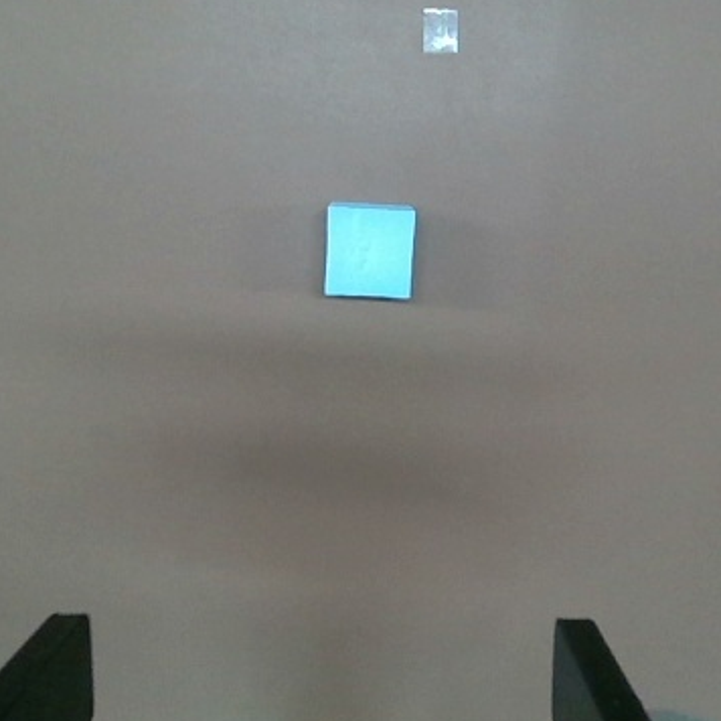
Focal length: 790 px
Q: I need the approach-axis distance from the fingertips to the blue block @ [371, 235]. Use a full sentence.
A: The axial distance from the jaws to the blue block @ [371, 235] is 38 cm.
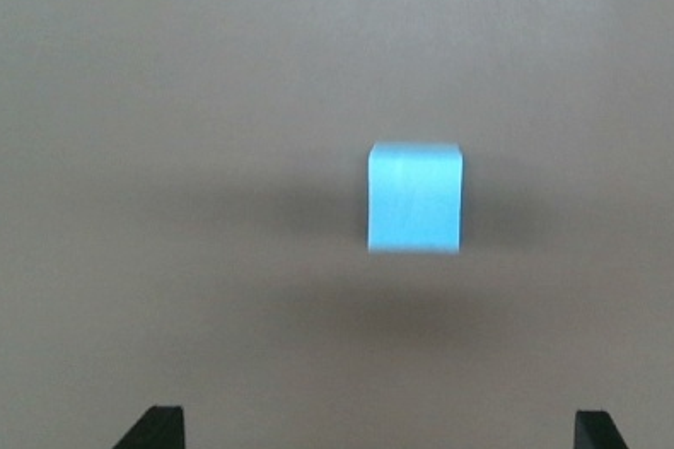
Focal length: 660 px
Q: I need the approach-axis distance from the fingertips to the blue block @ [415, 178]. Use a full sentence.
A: The axial distance from the jaws to the blue block @ [415, 178] is 26 cm.
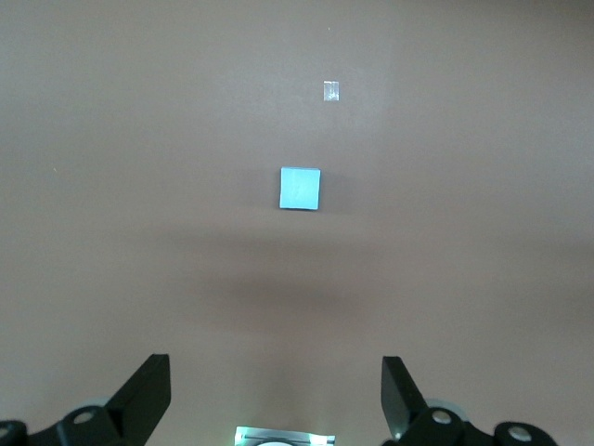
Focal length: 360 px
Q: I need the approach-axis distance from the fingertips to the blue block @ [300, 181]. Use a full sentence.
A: The axial distance from the jaws to the blue block @ [300, 181] is 40 cm.
